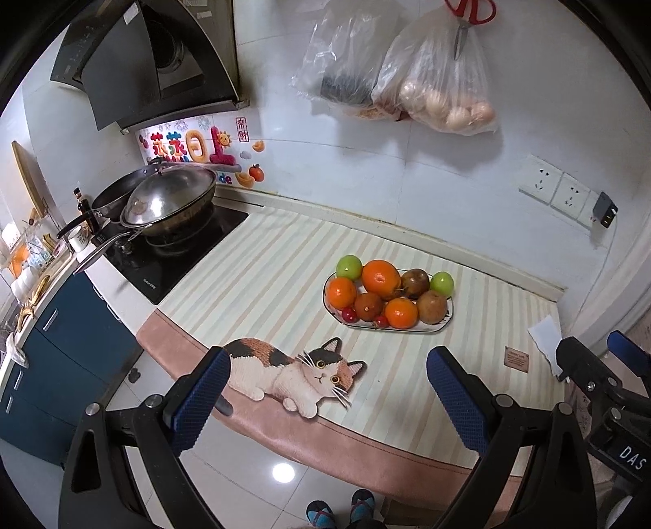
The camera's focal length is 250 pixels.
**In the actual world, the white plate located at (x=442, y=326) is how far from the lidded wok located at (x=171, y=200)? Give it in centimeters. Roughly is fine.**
70 cm

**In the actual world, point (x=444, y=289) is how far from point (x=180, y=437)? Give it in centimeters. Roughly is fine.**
50 cm

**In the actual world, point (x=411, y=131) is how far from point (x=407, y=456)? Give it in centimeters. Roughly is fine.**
62 cm

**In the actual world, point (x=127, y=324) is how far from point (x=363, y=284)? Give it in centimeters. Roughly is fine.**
59 cm

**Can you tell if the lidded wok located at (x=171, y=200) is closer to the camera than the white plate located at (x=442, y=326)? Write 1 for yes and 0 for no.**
0

